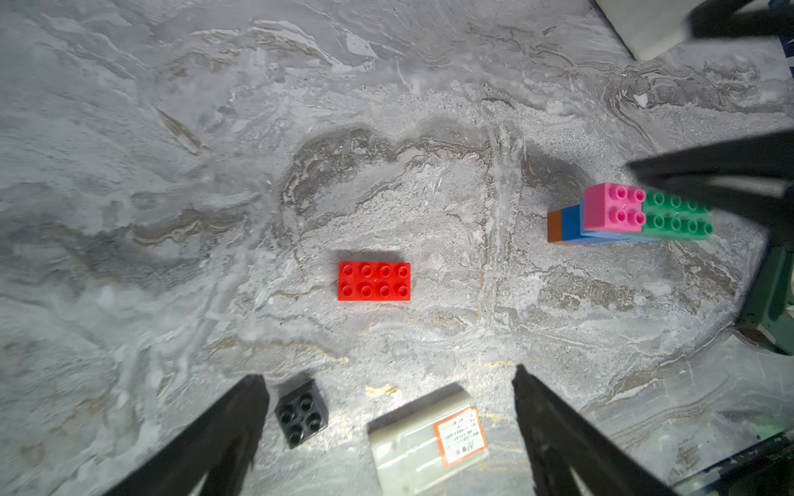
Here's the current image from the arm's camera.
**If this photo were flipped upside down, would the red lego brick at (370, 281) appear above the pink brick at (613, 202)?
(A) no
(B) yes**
(B)

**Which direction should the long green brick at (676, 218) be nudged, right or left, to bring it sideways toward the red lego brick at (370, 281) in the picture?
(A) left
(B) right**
(A)

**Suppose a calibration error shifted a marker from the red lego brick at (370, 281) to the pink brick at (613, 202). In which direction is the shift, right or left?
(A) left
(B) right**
(B)

